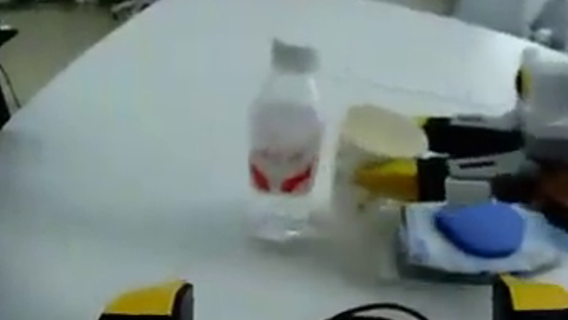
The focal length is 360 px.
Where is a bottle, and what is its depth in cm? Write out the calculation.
Pixel: (287, 119)
Edge pixels: (251, 140), (323, 143)
Span in pixels = √((323 − 251)² + (143 − 140)²) = 72 px
True span ≈ 5.1 cm
Depth = focal length × true span ÷ span in pixels = 360 × 5.1 ÷ 72 = 25.5 cm
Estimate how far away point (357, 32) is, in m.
0.780
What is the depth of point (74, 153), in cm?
33.1
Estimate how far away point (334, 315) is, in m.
0.243
